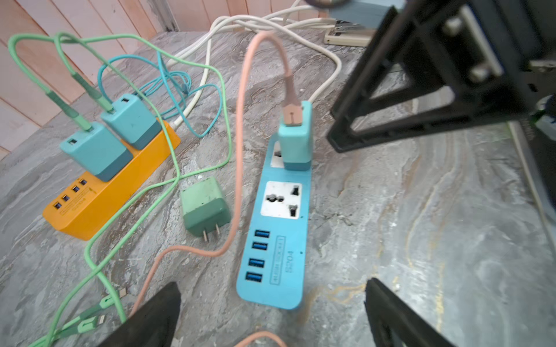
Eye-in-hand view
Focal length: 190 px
Question: Give me the range from the camera to the orange power strip at (99, 201).
Answer: Around 8 inches.

Question: Which of the point at (259, 73) or the loose green adapter at (204, 206) is the shorter distance from the camera?
Answer: Going with the loose green adapter at (204, 206).

Question: Looking at this photo, what's the depth of the point at (437, 300)?
Answer: The camera is 6 inches from the point at (437, 300).

Question: Which is at a greater distance from the camera, the point at (388, 198) or the point at (502, 21)?
Answer: That would be the point at (388, 198).

Question: Is the point at (251, 195) more remote from the camera than the point at (276, 100)?
Answer: no

Question: Estimate the true distance between the loose green adapter at (204, 206) and the point at (259, 73).
Answer: Around 10 inches, point to point.

Question: The point at (251, 195) is how far from the point at (388, 198)?
Answer: Somewhere around 5 inches.

